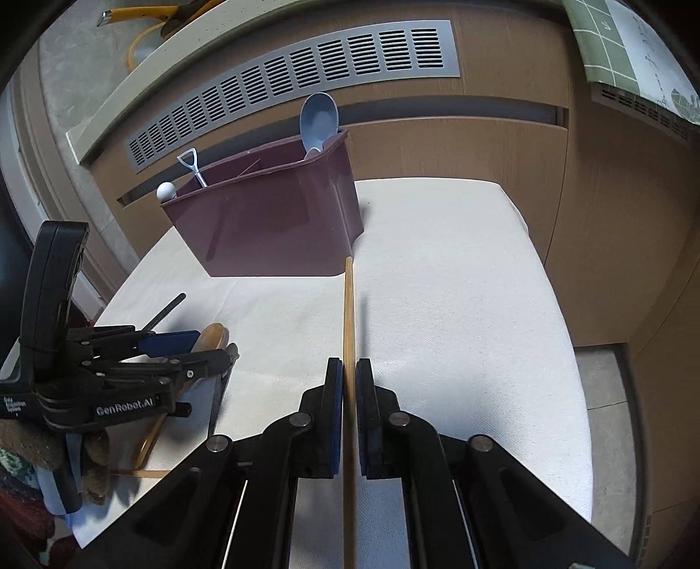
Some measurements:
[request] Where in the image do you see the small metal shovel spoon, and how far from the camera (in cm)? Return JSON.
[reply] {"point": [193, 166], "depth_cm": 24.9}
